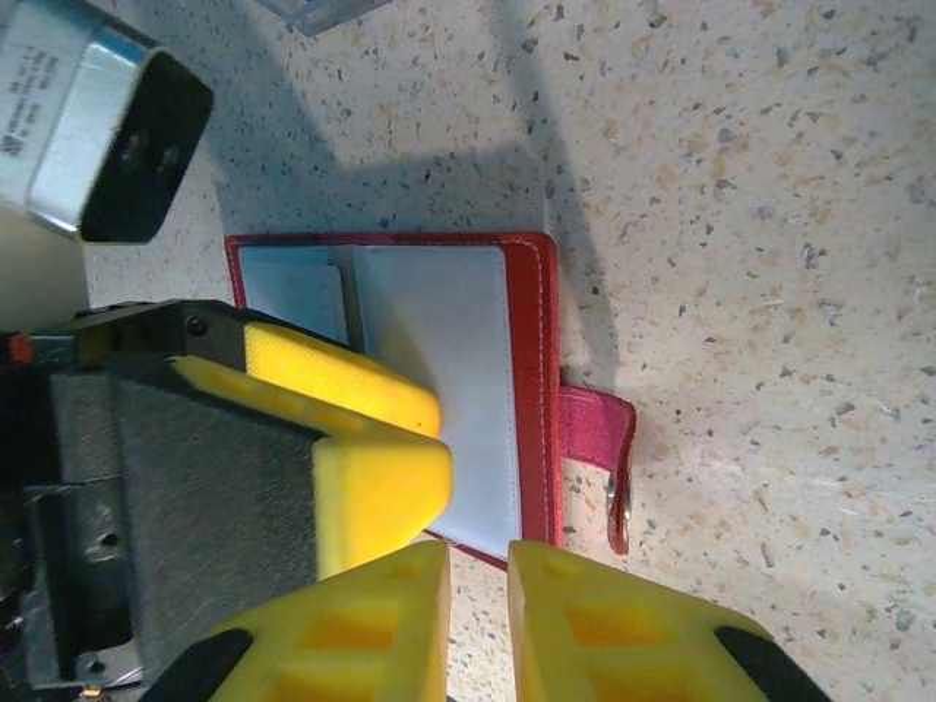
Q: Find the offset of the open card holder seen at (454, 329) from the fingertip point, expressed in the gripper frame.
A: 0.3in left, 0.2in up and 3.3in forward in the hand's frame.
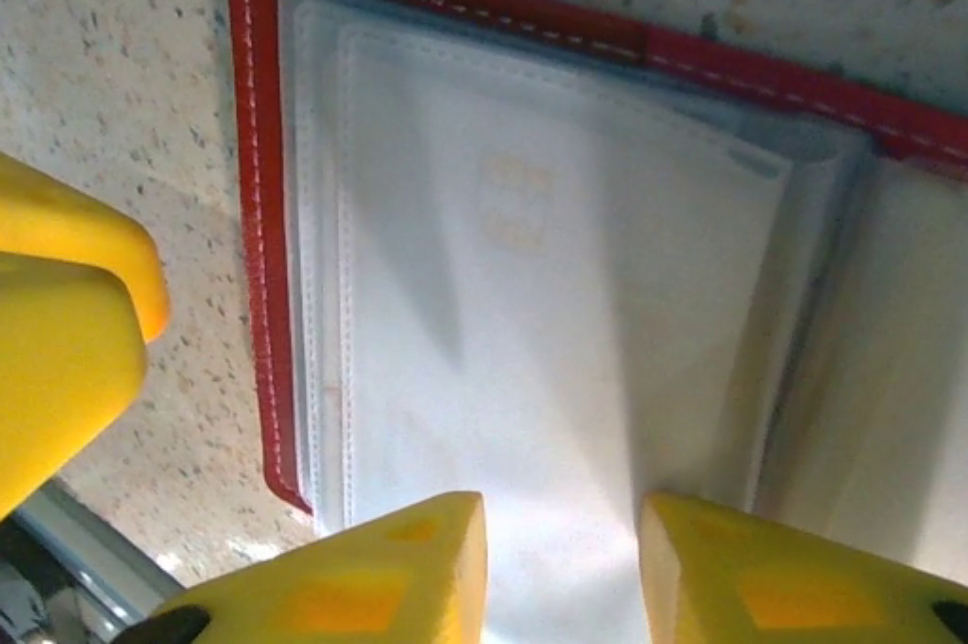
Q: Find the offset of the pale credit card seen at (517, 208) from the fingertip point, expressed in the gripper frame.
A: 0.2in left, 1.5in up and 0.4in forward in the hand's frame.
